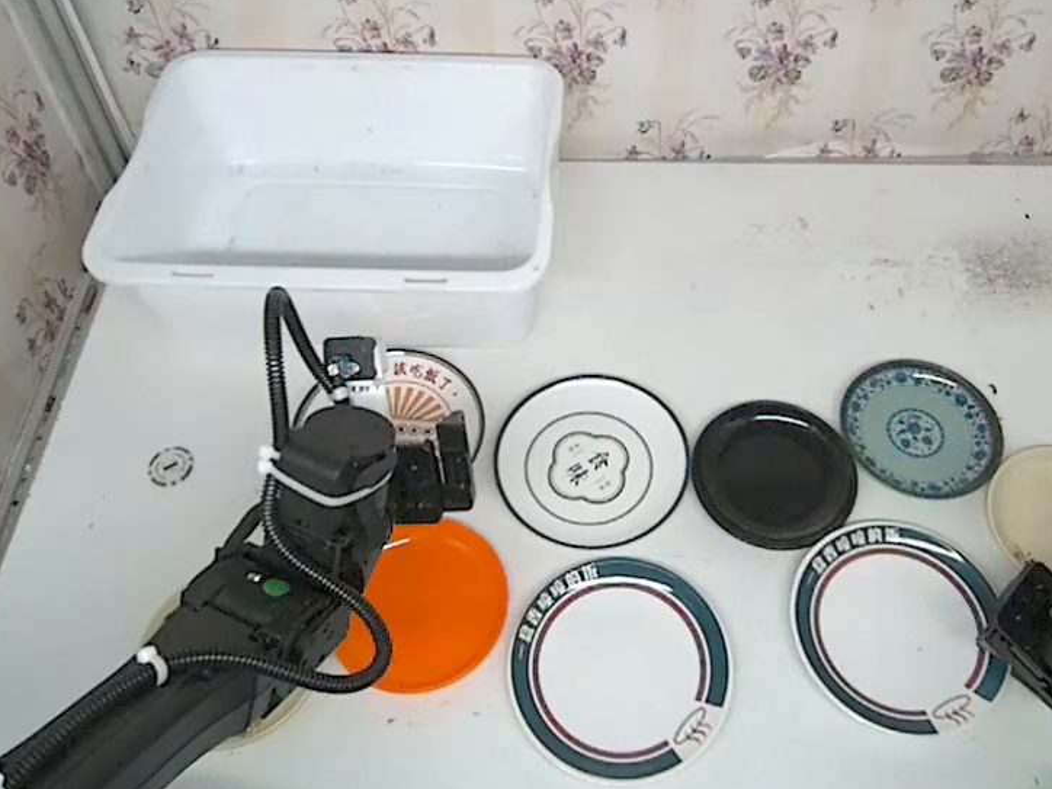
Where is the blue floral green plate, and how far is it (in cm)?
(926, 432), 101.1 cm
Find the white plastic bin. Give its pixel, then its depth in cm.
(398, 201), 119.8 cm
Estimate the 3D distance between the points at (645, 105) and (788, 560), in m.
0.556
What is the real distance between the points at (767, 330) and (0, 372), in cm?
76.2
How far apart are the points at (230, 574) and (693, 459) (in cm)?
46.2
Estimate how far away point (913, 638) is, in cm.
87.5
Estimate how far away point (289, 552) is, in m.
0.643
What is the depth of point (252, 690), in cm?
56.8
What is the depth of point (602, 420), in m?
1.010
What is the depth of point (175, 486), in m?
0.963
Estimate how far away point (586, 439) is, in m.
0.993
